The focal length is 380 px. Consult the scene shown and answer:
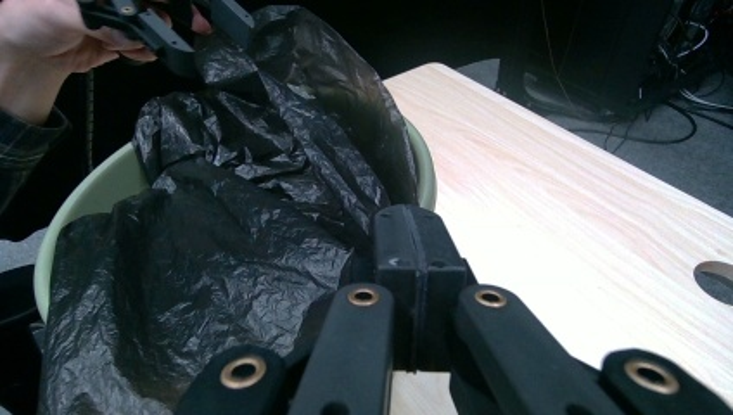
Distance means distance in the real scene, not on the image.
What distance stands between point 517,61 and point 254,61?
158.1 cm

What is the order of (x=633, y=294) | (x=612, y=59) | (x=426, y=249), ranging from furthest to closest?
(x=612, y=59) > (x=633, y=294) > (x=426, y=249)

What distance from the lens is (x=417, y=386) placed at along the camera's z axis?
12.29 inches

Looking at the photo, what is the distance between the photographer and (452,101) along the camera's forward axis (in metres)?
0.61

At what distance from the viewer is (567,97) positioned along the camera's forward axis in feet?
5.33

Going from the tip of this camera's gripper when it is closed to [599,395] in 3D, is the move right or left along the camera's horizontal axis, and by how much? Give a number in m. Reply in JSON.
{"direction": "right", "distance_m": 0.021}

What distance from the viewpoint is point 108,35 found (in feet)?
0.92

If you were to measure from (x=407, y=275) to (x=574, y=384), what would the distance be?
35mm

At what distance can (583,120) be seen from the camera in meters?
1.62

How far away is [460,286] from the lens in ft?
0.25

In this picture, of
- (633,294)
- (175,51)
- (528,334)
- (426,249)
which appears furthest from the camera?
(633,294)

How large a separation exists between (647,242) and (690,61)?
171.5cm

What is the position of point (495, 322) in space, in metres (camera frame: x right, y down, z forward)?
(0.022, 0.020, 0.064)

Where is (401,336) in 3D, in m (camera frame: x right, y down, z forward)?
(0.008, 0.027, 0.079)

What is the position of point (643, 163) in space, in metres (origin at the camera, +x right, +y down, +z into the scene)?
(1.051, -0.166, 1.410)

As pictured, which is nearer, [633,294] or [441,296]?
[441,296]

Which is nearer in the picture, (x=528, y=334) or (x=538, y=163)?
(x=528, y=334)

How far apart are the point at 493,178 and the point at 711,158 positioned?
1.45 metres

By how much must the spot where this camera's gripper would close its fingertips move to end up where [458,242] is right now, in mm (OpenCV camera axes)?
(93, 32, 298)

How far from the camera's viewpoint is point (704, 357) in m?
0.30

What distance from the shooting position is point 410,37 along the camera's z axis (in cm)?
137.0

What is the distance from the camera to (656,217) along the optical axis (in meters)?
0.40

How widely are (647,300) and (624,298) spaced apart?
0.02 m

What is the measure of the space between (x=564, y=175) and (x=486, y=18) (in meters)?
1.26

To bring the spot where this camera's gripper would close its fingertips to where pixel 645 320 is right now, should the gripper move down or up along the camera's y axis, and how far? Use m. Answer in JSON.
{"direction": "down", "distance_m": 0.093}

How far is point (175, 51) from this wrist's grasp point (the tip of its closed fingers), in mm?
206

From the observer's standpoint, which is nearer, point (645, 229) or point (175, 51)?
point (175, 51)
